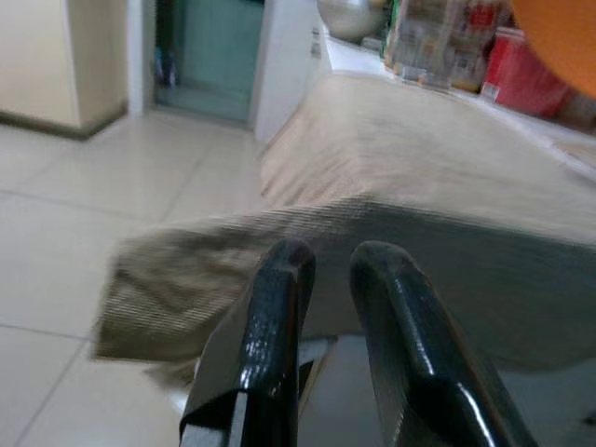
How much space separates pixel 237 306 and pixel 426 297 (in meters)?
0.04

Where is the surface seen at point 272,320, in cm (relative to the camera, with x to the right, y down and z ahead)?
(-0.5, 1.6, 6.4)

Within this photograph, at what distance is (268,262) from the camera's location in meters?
0.09

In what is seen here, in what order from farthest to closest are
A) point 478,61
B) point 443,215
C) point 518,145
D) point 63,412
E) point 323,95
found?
point 63,412 → point 478,61 → point 323,95 → point 518,145 → point 443,215

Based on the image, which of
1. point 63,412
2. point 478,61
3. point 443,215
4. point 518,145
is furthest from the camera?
point 63,412

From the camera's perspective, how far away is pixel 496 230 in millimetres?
173

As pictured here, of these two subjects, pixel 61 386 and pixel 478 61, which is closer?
pixel 478 61

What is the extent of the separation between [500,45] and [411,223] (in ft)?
1.49

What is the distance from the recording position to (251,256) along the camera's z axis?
0.595 ft

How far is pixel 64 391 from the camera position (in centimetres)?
79.0

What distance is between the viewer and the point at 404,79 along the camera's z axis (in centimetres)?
51.5

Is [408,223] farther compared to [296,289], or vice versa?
[408,223]

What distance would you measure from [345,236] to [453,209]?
0.170ft

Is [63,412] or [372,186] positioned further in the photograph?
[63,412]

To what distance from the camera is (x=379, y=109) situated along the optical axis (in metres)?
0.32

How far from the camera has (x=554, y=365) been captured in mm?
221

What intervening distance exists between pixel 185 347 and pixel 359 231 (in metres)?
0.10

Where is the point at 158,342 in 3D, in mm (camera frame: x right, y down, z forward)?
(-70, 58, 185)

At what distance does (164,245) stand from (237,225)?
1.51 inches

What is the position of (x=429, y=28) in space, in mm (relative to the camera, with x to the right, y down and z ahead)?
(182, -280, 534)

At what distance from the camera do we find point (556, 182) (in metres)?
0.25

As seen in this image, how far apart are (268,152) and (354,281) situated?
1.362ft

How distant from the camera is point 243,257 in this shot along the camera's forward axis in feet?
0.60
